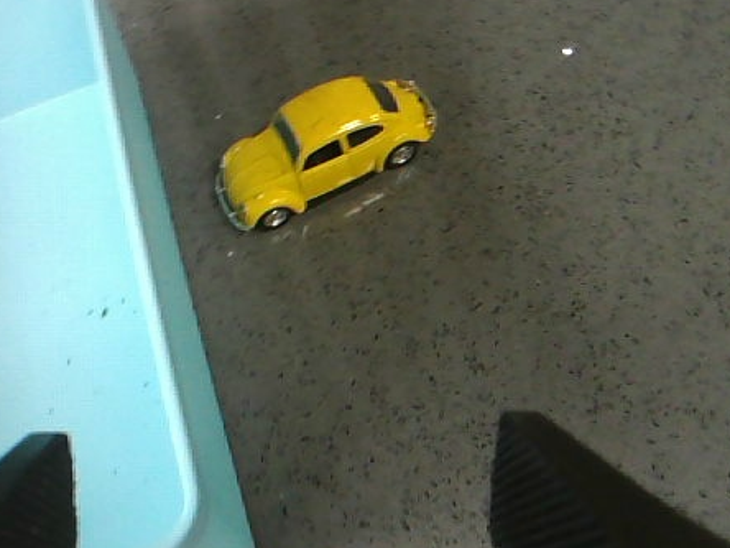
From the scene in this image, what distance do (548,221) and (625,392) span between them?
0.09 metres

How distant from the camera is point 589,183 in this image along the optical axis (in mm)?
375

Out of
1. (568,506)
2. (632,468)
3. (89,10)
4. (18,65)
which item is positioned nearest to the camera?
(568,506)

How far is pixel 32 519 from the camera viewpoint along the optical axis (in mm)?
94

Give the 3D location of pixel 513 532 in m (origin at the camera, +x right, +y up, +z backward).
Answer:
(0.019, -0.034, -0.107)

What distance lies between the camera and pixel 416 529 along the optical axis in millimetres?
311

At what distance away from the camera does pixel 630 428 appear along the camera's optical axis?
1.042 ft

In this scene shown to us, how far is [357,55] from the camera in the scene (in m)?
0.44

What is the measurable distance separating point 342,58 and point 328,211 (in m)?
0.10

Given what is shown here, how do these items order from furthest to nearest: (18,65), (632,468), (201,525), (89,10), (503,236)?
(18,65) → (503,236) → (89,10) → (632,468) → (201,525)

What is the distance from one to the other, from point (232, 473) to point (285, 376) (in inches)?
1.99

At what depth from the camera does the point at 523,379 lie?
0.33 meters

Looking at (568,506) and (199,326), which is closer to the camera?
(568,506)

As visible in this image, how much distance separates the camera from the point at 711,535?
3.27 inches

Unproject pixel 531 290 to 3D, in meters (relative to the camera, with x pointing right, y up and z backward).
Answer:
(0.071, -0.007, -0.354)

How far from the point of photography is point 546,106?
40.1cm

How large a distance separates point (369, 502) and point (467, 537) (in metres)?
0.04

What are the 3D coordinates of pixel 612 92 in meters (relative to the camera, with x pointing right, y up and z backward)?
(0.118, 0.087, -0.398)

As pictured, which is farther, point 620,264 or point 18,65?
point 18,65

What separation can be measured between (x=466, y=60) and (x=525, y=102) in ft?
0.14

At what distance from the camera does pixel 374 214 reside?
389 mm

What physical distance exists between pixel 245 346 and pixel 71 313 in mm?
93
